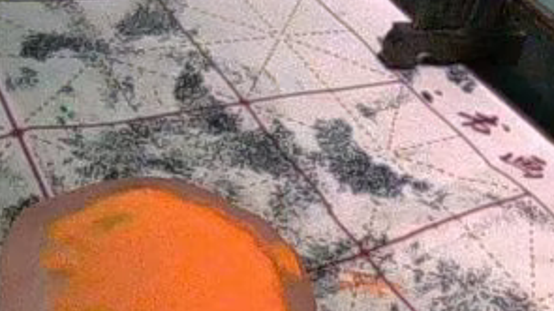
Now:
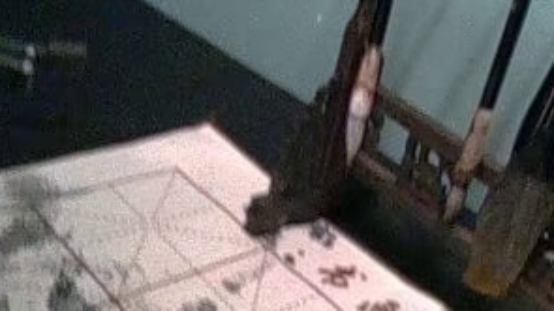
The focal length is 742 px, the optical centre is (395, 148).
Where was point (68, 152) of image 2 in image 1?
out of view
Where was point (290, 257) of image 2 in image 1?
[427, 95]
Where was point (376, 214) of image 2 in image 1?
[523, 67]
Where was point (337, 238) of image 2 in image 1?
[476, 86]
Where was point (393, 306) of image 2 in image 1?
[539, 162]
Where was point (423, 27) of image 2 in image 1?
out of view
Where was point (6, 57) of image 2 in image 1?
out of view
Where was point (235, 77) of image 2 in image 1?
out of view
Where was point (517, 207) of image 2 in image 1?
out of view
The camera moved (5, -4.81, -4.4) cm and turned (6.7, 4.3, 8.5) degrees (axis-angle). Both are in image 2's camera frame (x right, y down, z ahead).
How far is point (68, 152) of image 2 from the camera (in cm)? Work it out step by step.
Same point in image 1: out of view, so can't triangulate
Estimated depth: about 49.1 cm
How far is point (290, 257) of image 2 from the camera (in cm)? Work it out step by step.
Same point in image 1: (427, 95)
Lens distortion: small
Corrected for the turn = (427, 95) rotated by (-6.7, -4.3, -8.5) degrees = (370, 182)
Parallax in x = 370 - 290 = 80 px
Pixels from centre = 370 - 395 = -25 px
Depth = (focal length * move right - pixels from centre * move ahead) / parallax = (742 * 5 - (-25) * (-4.4)) / 80 = (3710 - 110) / 80 = 3600 / 80 = 45.0 cm
